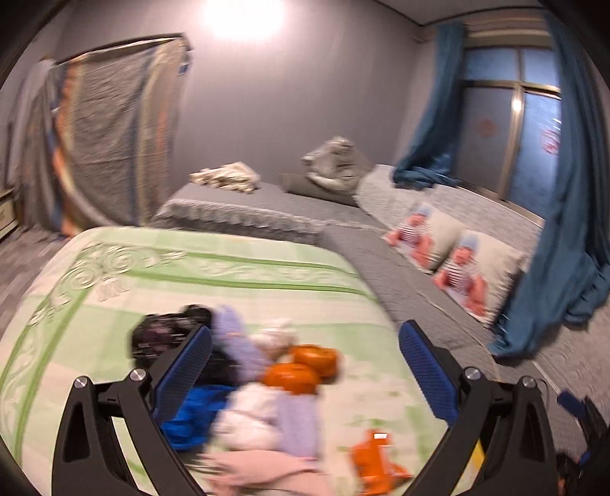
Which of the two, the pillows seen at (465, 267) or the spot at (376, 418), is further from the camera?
The pillows seen at (465, 267), it's more distant.
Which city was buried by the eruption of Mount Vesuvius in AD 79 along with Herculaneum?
Pompeii was buried by that eruption along with Herculaneum.
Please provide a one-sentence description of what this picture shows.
Two grippers extend toward a pile of variously coloured cloth items on a green and white cover, in a room with a grey sofa, printed pillows and a window with blue curtains.
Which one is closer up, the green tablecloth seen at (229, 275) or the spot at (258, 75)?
The green tablecloth seen at (229, 275) is closer.
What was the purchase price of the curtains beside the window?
The price of the curtains cannot be determined from the photo.
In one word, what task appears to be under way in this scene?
Sorting
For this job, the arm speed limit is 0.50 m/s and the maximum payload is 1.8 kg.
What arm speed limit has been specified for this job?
The limit is 0.50 m/s.
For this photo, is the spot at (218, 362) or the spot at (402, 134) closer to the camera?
Should be the spot at (218, 362).
